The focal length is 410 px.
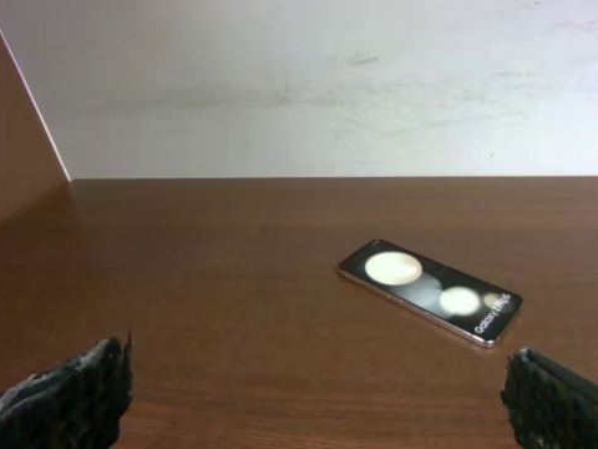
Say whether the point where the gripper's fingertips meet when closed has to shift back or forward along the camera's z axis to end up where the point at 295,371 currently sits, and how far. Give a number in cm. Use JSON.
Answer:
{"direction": "forward", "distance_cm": 21.9}

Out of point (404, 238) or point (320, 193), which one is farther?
point (320, 193)

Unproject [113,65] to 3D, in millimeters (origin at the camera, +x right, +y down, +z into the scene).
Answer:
(-278, -240, 626)

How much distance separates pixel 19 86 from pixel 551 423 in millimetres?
815

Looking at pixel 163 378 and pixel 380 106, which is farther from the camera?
pixel 380 106

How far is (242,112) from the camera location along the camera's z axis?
0.62 metres

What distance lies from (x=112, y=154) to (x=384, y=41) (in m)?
0.48

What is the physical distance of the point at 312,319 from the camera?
363 millimetres

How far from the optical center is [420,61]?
1.724 ft

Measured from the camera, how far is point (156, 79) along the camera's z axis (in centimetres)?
62.2

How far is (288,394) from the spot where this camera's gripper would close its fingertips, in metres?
0.22

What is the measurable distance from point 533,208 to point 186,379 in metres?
0.44

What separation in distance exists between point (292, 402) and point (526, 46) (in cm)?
49.8

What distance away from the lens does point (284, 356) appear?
33.0 centimetres

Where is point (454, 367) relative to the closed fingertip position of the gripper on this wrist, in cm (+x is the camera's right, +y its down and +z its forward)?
(11.2, 7.5, 20.4)

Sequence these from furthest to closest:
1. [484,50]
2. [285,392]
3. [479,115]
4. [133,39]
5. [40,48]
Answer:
[40,48]
[133,39]
[479,115]
[484,50]
[285,392]

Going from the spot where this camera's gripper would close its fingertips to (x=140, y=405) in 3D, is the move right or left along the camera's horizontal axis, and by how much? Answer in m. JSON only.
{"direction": "left", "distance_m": 0.122}

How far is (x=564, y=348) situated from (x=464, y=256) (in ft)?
0.46

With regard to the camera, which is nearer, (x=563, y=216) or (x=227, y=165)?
(x=563, y=216)

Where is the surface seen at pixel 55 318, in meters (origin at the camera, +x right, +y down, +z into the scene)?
(-0.236, 0.092, 0.408)

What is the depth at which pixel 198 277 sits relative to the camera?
0.44 meters

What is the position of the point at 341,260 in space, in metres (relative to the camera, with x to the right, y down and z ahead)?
(0.047, 0.039, 0.439)

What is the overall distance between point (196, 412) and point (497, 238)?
352mm

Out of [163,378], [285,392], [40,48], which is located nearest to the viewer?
[285,392]

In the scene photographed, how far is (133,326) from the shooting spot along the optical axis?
38.3cm

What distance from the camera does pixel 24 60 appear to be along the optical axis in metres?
0.66

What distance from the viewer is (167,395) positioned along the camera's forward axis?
308 millimetres
